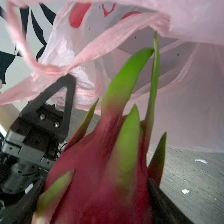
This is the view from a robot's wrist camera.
- real distance the spot at pixel 20,142 to the spot at pixel 26,112: 3.5 centimeters
- real distance the spot at pixel 20,161 to the spot at pixel 114,80: 17.8 centimeters
- real distance the spot at pixel 49,29 to the spot at pixel 50,41: 47.0 centimeters
- camera depth of the spot at pixel 49,29: 49.1 centimeters
- the spot at pixel 26,112 camera range: 14.6 centimeters
- farther from viewpoint the spot at pixel 50,41 vs the spot at pixel 83,87: the spot at pixel 83,87
